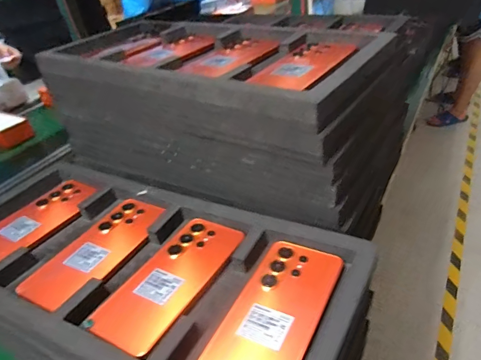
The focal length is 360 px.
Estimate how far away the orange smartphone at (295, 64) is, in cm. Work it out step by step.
Edge pixels: (246, 80), (356, 46)
True size across the line of sight ≈ 14.1 cm
Apparent size = sqrt((356 - 246)^2 + (80 - 46)^2) = 115 px
Depth = focal length * true size / apparent size = 360 * 14.1 / 115 = 44.1 cm
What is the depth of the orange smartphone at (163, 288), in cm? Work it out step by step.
Edge pixels: (109, 343), (226, 226)
True size across the line of sight ≈ 17.1 cm
Apparent size = sqrt((226 - 109)^2 + (343 - 226)^2) = 165 px
Depth = focal length * true size / apparent size = 360 * 17.1 / 165 = 37.3 cm
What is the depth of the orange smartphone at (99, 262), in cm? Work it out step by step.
Edge pixels: (34, 304), (157, 205)
True size across the line of sight ≈ 18.1 cm
Apparent size = sqrt((157 - 34)^2 + (304 - 205)^2) = 158 px
Depth = focal length * true size / apparent size = 360 * 18.1 / 158 = 41.2 cm
